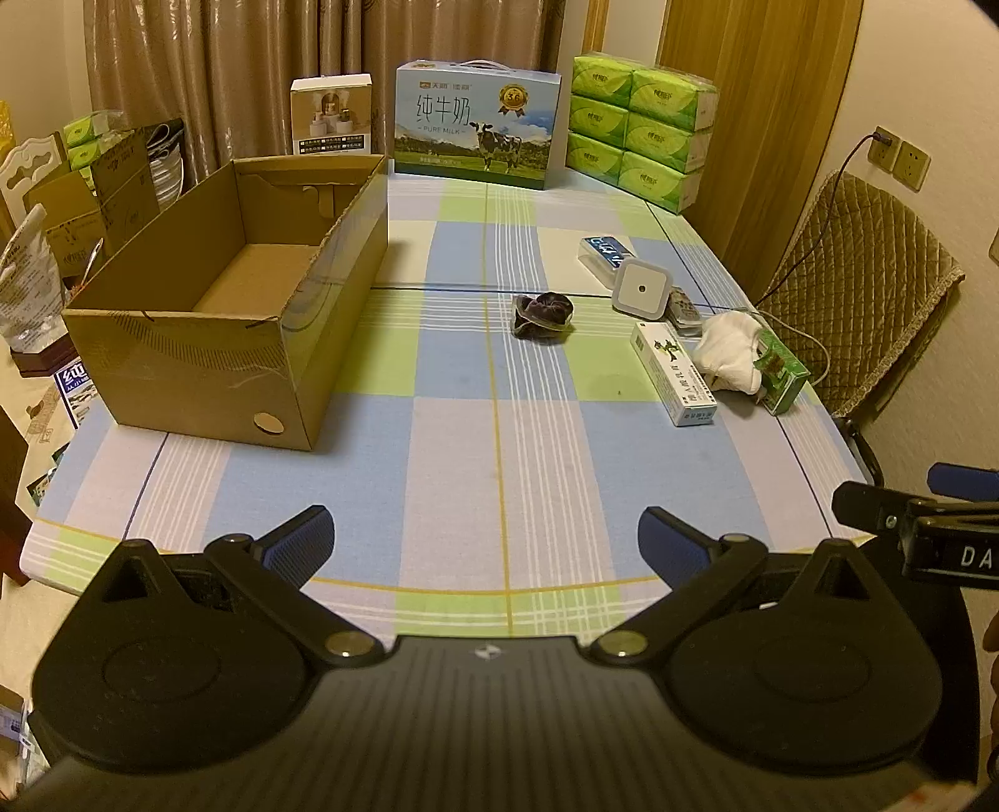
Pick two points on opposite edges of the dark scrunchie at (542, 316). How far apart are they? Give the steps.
Actual span ≈ 6.1 cm
Opposite edges: (514, 315), (572, 315)
Span in the image = 572 - 514 = 58 px
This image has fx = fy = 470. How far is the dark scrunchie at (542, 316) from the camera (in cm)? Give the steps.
Distance = focal length * actual span / span in the image = 470 * 6.1 / 58 = 49.4 cm
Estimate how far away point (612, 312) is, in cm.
52.9
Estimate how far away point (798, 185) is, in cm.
88.3
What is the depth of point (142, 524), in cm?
27.9
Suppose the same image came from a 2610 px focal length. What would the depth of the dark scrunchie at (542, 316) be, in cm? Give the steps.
Distance = focal length * actual span / span in the image = 2610 * 6.1 / 58 = 274.5 cm
